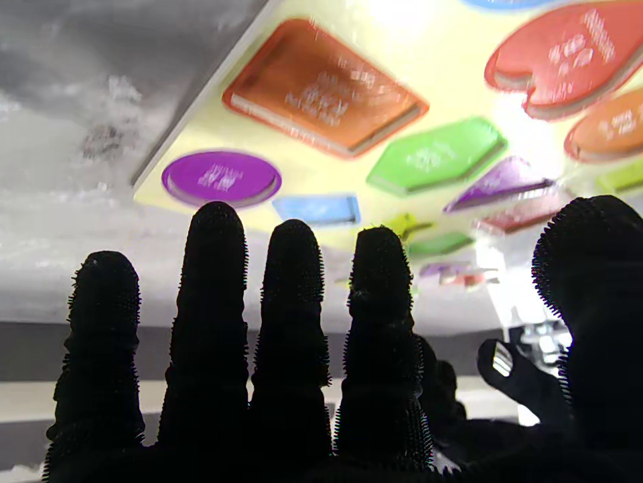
viewer distance to point (311,76) (inches):
4.3
point (581,184) / point (504,285) distance (inches):
10.1
point (567,126) depth estimate (inches):
6.0
distance from point (151,207) to point (311,76) (inches):
4.2
point (24,77) depth (from camera) (inches):
3.7
